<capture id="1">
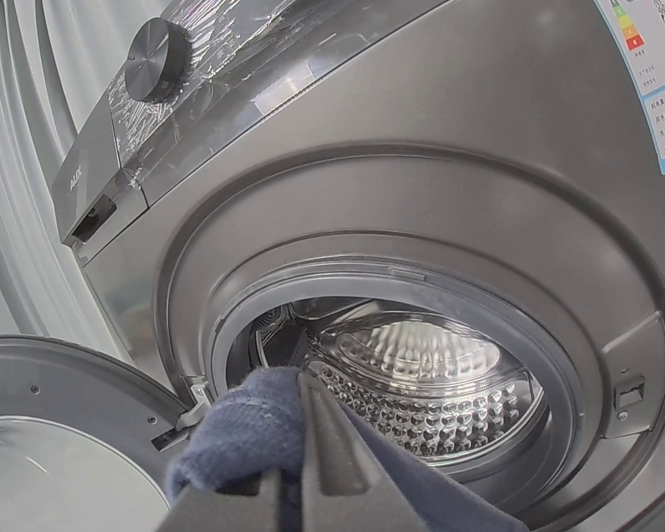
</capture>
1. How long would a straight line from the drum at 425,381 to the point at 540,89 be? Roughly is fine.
52 centimetres
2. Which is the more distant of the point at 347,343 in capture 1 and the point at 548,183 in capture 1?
the point at 347,343 in capture 1
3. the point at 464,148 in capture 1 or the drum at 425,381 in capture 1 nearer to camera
the point at 464,148 in capture 1
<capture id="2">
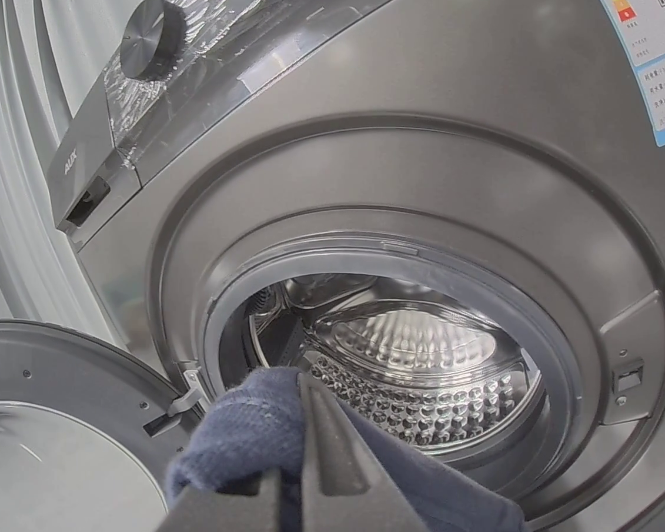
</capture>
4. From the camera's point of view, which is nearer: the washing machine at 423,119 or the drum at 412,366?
the washing machine
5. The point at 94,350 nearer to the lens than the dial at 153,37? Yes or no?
no
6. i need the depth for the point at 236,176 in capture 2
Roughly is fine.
19 centimetres
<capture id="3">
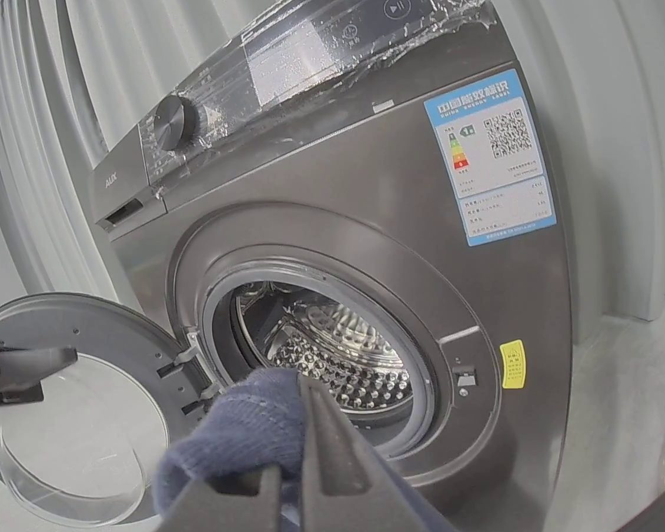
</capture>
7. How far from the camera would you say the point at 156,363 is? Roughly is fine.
41 centimetres
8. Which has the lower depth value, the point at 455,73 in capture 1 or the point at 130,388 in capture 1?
the point at 455,73 in capture 1
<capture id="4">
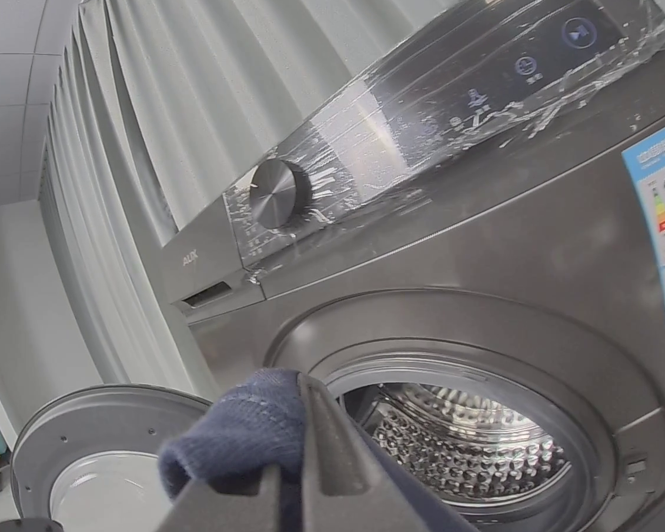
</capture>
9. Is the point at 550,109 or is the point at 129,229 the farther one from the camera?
the point at 129,229
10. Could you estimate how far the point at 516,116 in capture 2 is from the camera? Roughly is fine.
12 centimetres
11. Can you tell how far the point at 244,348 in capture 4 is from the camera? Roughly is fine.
37 centimetres
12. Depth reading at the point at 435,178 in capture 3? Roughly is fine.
22 centimetres
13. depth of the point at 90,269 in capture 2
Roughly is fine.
31 centimetres
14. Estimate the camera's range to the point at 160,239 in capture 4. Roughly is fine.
123 centimetres
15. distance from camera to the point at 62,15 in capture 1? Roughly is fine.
70 centimetres
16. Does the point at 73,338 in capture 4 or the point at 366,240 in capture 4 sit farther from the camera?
the point at 73,338 in capture 4
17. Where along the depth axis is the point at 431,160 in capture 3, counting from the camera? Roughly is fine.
21 centimetres
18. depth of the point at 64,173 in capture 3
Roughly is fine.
106 centimetres
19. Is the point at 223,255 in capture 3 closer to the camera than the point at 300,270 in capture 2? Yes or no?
no
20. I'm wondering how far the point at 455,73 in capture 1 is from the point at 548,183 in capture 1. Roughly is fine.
7 centimetres
